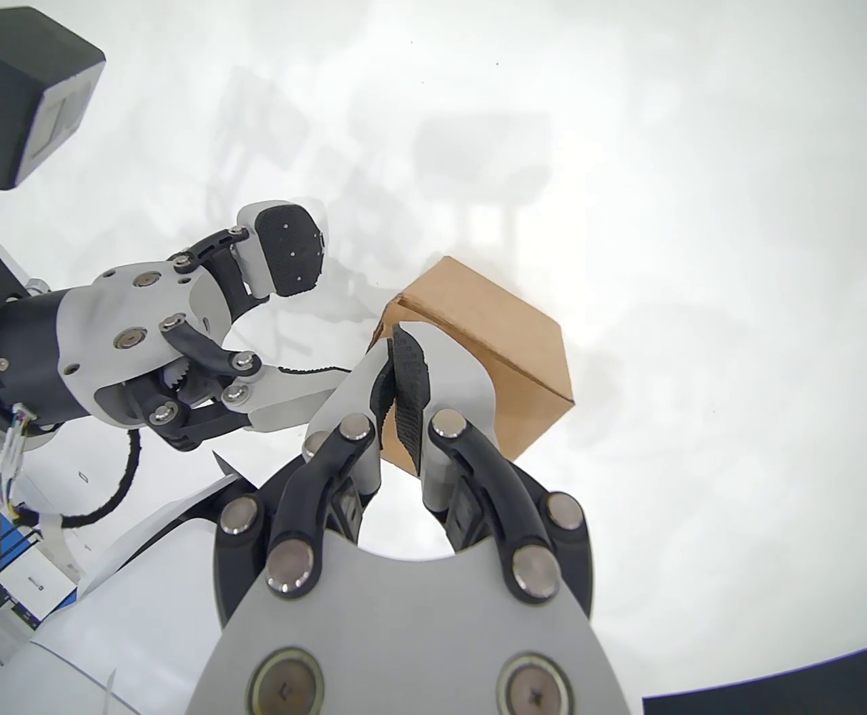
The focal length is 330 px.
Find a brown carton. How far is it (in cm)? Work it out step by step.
Location: (516, 341)
Endpoints: (407, 286), (562, 415)
Size in the image = √((562 − 407)² + (415 − 286)²) = 202 px
Physical size ≈ 8.0 cm
Depth = focal length × physical size / size in the image = 330 × 8.0 / 202 = 13.1 cm
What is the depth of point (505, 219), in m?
0.18
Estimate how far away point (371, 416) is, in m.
0.09
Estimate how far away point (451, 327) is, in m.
0.12
